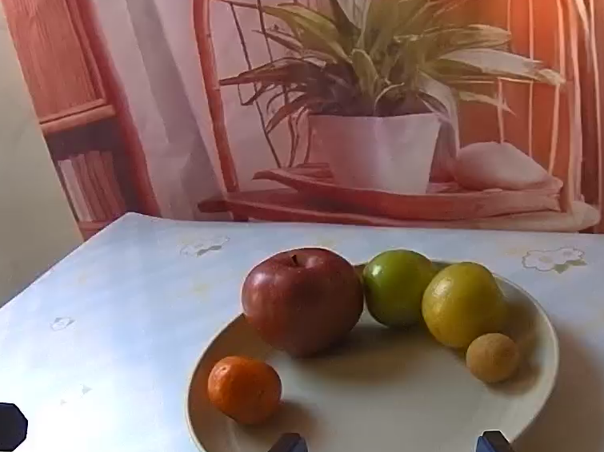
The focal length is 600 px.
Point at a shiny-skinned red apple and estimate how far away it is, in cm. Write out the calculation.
Position in the image: (301, 299)
Edges: (252, 326), (357, 273)
Size in the image = √((357 − 252)² + (326 − 273)²) = 118 px
Actual size ≈ 6.8 cm
Distance from the camera = focal length × actual size / size in the image = 600 × 6.8 / 118 = 34.6 cm
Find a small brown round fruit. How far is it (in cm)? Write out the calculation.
Position in the image: (492, 358)
Edges: (466, 358), (518, 358)
Size in the image = 518 − 466 = 52 px
Actual size ≈ 2.7 cm
Distance from the camera = focal length × actual size / size in the image = 600 × 2.7 / 52 = 31.2 cm
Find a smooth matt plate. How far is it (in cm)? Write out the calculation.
Position in the image: (390, 411)
Edges: (190, 428), (556, 373)
Size in the image = √((556 − 190)² + (428 − 373)²) = 370 px
Actual size ≈ 18.6 cm
Distance from the camera = focal length × actual size / size in the image = 600 × 18.6 / 370 = 30.2 cm
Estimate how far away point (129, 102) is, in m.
0.67
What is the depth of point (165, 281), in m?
0.49
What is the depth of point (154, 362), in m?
0.40
